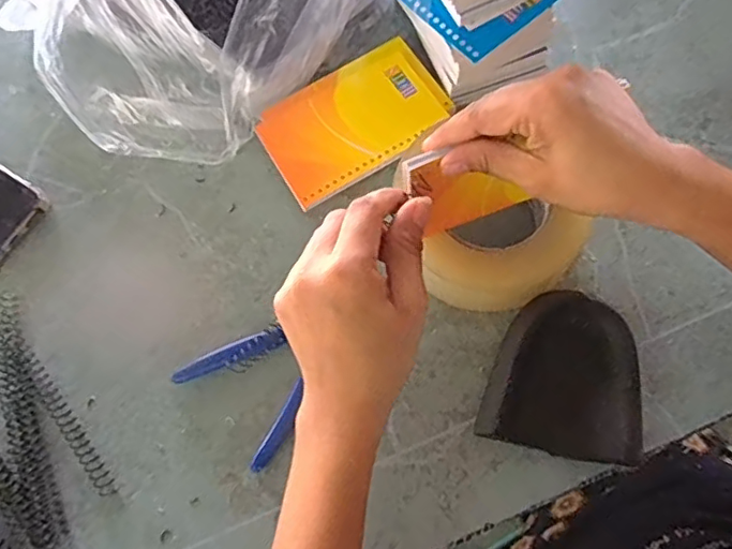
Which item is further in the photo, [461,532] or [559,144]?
[461,532]

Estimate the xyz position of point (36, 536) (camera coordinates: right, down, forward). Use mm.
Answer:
(-211, 168, 399)

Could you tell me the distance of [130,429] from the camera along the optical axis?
0.421 m

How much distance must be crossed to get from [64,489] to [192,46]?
33.4cm

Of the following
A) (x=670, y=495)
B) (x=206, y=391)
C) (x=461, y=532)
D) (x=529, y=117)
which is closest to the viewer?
(x=529, y=117)

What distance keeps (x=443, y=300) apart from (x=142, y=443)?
227 millimetres

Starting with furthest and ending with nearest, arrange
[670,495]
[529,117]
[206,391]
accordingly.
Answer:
[670,495], [206,391], [529,117]

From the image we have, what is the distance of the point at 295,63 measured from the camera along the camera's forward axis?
472 millimetres

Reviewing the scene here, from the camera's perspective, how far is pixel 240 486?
40.3 centimetres

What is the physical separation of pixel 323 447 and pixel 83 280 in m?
0.262

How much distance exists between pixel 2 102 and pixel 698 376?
58.2 centimetres

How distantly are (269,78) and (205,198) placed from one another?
10.5 centimetres

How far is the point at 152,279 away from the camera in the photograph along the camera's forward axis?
1.492ft

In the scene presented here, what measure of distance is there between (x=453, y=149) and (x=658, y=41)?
0.285 m

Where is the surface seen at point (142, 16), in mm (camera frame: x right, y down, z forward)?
(-178, -205, 491)

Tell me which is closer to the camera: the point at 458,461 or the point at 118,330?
the point at 458,461

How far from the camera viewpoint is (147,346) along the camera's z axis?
17.33 inches

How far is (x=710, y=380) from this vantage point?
0.400 metres

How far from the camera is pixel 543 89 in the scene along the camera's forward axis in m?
0.277

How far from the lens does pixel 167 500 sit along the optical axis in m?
0.406

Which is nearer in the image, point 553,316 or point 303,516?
point 303,516

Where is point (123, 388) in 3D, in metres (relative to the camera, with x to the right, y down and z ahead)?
(-0.169, 0.080, 0.433)

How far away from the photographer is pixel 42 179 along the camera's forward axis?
49.2 centimetres
